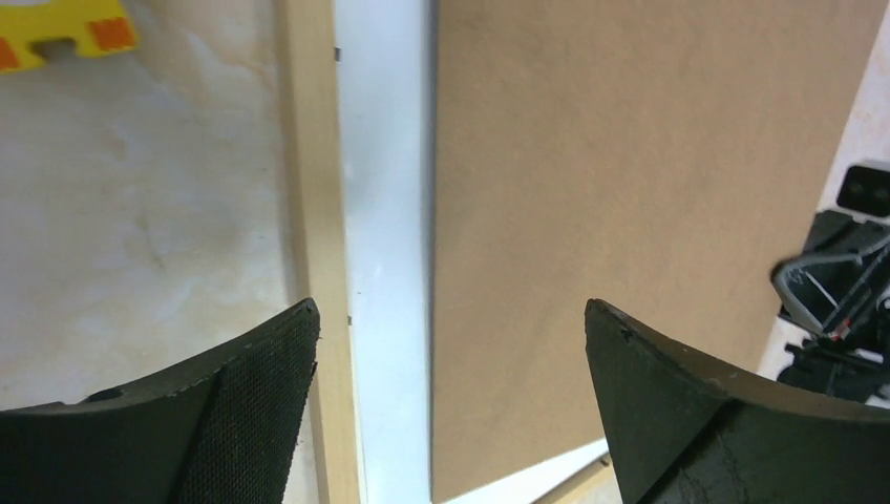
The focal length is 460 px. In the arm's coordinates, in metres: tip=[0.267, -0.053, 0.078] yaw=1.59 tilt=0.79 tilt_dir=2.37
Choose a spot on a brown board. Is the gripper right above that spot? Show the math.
Brown board: pixel (640, 120)
Going straight down, the gripper lands at: (365, 255)
Offset right in the image ≈ 0.135 m
Offset up in the image ≈ 0.054 m
Image right, in the arm's axes = (cos(yaw), sin(yaw)) = (cos(1.59), sin(1.59)) = (-0.019, 1.000)
Image up, in the arm's axes = (-sin(yaw), cos(yaw)) = (-1.000, -0.019)
Move = offset right · image right + offset up · image up = 0.135 · (-0.019, 1.000) + 0.054 · (-1.000, -0.019) = (-0.057, 0.134) m
Target = tip + move = (0.267, -0.053) + (-0.057, 0.134) = (0.210, 0.081) m
Length of the move = √((-0.057)² + 0.134²) = 0.146 m
Lined up (within 0.02 m)? 0.146 ≥ 0.02, so no
